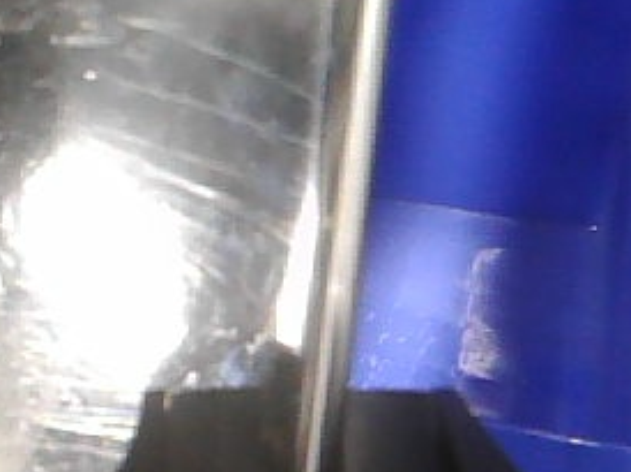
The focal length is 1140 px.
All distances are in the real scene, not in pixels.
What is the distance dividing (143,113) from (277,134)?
0.083 feet

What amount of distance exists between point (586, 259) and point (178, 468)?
0.51 metres

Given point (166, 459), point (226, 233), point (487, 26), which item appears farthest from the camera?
point (487, 26)

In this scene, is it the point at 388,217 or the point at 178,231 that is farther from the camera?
the point at 388,217

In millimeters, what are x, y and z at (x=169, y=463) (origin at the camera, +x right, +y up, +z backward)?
(-14, -21, -107)

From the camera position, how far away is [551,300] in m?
0.57

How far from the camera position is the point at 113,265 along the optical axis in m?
0.19

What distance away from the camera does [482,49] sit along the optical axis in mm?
586

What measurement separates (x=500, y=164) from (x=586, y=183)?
4.5 centimetres

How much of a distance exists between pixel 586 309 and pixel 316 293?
465 mm

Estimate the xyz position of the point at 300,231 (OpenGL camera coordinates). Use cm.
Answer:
(-0.2, 0.1, -17.2)

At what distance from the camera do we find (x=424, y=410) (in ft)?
0.37

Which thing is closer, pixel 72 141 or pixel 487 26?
pixel 72 141

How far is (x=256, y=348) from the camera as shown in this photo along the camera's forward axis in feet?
0.55

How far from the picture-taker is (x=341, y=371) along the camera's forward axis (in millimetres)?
117

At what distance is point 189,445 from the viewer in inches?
4.32

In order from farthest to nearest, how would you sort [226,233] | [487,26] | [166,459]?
[487,26] → [226,233] → [166,459]

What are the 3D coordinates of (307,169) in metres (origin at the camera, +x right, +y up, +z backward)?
(-0.001, 0.010, -0.175)

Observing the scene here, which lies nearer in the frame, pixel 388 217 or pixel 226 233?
pixel 226 233

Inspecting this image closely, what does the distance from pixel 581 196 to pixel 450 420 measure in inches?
19.69

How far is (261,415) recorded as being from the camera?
0.370ft

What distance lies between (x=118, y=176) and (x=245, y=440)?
0.297ft

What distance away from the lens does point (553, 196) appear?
599 millimetres
